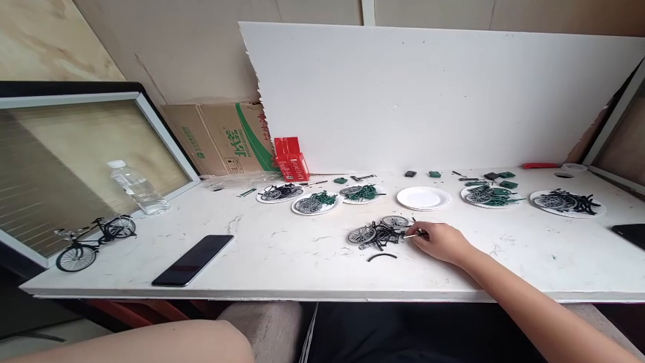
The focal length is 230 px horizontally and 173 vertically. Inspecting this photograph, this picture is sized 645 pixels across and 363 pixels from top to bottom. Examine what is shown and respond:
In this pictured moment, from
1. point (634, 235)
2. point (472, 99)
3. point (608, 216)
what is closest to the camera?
point (634, 235)

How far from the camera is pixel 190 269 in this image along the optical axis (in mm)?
529

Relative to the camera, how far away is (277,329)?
1.488 feet

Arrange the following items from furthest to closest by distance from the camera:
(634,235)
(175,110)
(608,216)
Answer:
(175,110) → (608,216) → (634,235)

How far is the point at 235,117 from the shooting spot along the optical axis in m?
0.873

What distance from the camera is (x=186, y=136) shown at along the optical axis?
1.005m

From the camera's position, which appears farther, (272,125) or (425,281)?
(272,125)

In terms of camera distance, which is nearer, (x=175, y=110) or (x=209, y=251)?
(x=209, y=251)

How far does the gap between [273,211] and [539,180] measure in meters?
0.845

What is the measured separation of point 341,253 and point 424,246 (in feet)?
0.570

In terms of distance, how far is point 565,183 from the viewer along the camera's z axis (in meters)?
0.582

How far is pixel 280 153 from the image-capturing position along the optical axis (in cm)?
86.6

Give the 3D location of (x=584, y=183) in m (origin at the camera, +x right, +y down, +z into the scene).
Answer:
(0.799, 0.008, 0.568)

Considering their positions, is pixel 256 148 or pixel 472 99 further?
pixel 256 148

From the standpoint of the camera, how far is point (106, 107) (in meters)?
0.856

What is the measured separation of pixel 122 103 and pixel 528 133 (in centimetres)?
132.0

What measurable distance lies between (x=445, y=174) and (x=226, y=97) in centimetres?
81.3

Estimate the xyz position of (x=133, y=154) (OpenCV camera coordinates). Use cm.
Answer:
(-62.3, -11.9, 92.7)

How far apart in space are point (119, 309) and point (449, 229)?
930mm

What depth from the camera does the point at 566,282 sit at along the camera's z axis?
1.005 ft

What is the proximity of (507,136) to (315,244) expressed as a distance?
0.758 meters

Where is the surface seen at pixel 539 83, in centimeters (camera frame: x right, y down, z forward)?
(60.4, -37.0, 55.6)

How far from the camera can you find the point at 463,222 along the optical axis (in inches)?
19.25
